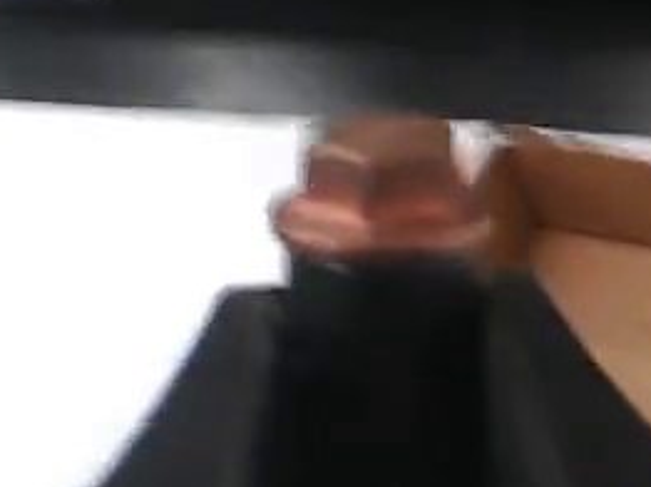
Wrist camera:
Between the sleeved bolt at column 371, row 463 and the spot at column 528, row 252, the one closer to the camera is the sleeved bolt at column 371, row 463.
The estimated depth of the spot at column 393, row 190 from the camera is 105mm.
The depth at the spot at column 217, row 113 is 719mm.
